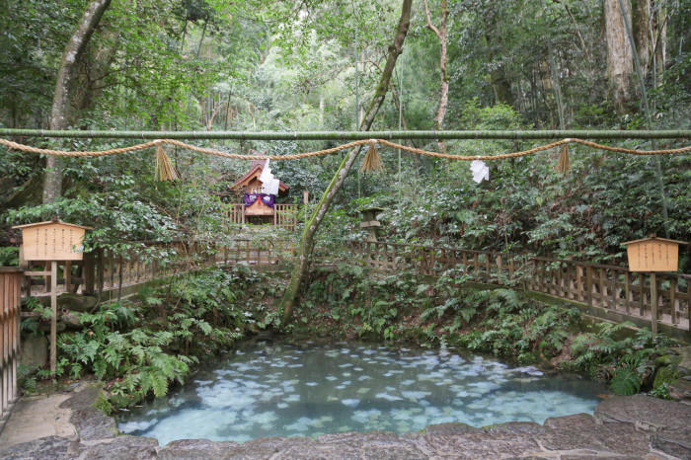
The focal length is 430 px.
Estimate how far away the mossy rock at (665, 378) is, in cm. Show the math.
Endpoints: (652, 381), (678, 373)
Real size ≈ 27.8 cm
Size in the image = √((678 - 652)² + (381 - 373)²) = 27 px
Depth = focal length · real size / size in the image = 430 · 27.8 / 27 = 442.7 cm
